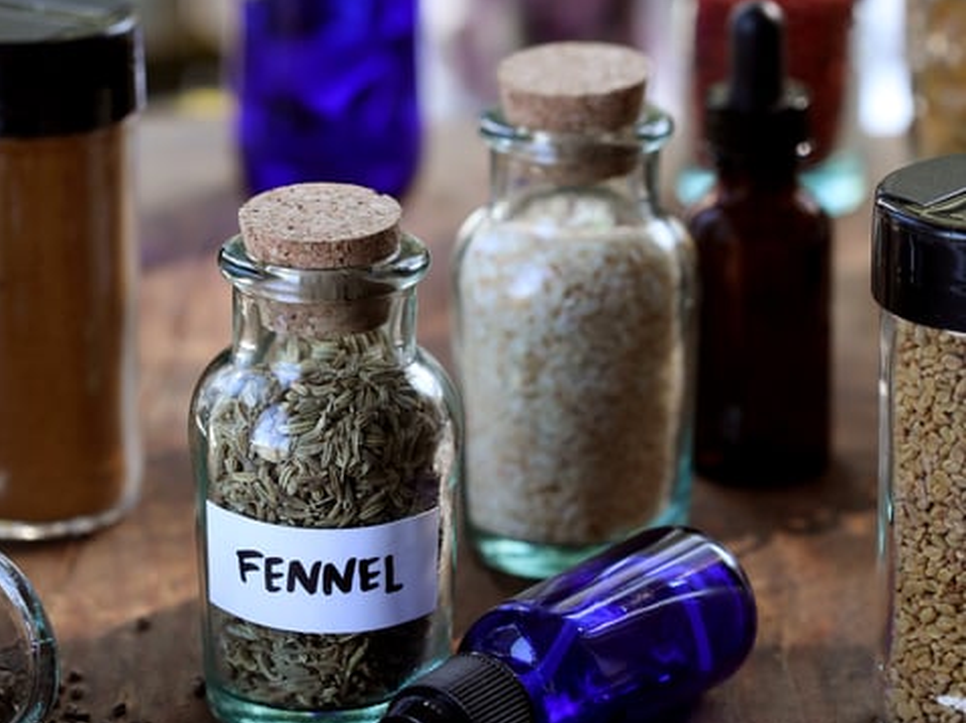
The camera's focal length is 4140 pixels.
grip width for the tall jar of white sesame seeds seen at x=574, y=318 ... 0.052 meters.
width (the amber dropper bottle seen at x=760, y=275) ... 0.029 meters.
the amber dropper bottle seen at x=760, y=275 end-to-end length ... 0.110 meters.
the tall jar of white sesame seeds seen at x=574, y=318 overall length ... 0.114 meters.
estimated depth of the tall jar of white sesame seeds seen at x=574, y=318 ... 0.887 meters.
